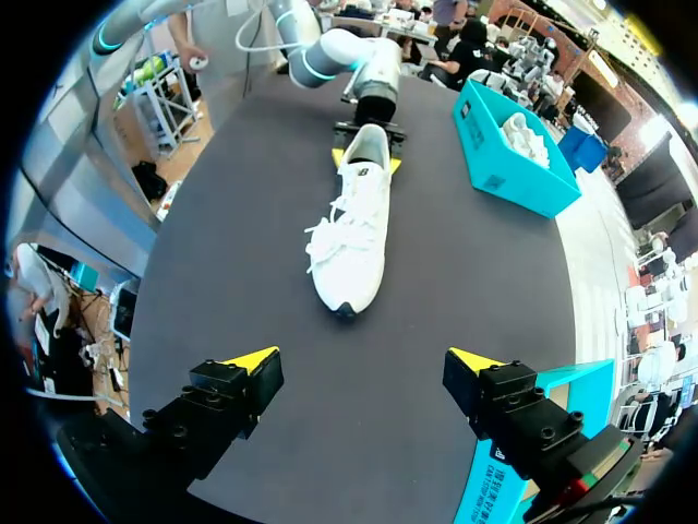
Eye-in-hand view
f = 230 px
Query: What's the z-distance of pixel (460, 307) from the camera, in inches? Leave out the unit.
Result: 14.2
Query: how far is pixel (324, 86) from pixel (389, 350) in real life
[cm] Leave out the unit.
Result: 73.3
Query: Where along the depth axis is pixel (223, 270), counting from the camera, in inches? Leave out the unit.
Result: 12.6
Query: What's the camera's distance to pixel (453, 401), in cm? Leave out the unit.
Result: 30.4
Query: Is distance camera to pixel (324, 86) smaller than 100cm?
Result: yes
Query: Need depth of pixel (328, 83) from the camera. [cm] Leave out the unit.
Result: 54.9
